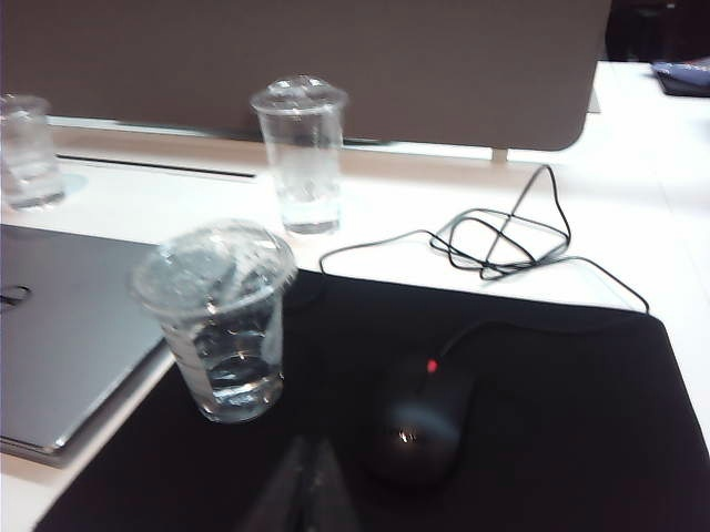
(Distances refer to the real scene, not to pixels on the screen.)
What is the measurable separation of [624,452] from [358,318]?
0.21m

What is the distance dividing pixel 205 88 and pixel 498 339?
63.2 centimetres

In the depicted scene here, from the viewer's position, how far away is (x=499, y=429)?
12.66 inches

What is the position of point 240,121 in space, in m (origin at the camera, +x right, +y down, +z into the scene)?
(-0.195, -0.230, 0.813)

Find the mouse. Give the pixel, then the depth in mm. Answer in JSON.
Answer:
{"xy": [419, 416], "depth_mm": 299}

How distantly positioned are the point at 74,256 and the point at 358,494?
1.219 feet

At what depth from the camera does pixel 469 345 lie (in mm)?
390

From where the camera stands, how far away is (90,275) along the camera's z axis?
462mm

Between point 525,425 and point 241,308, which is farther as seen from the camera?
point 525,425

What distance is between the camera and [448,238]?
1.769ft

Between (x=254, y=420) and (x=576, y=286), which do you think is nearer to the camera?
(x=254, y=420)

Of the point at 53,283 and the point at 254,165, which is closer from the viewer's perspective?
the point at 53,283

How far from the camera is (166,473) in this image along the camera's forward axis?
0.30m

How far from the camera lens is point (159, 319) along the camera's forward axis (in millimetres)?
275

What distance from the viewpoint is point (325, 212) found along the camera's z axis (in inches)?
21.28

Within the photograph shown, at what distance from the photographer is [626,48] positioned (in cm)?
289.4

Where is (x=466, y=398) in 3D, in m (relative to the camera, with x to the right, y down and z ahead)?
(0.067, 0.085, 0.321)

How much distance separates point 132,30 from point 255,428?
706 millimetres
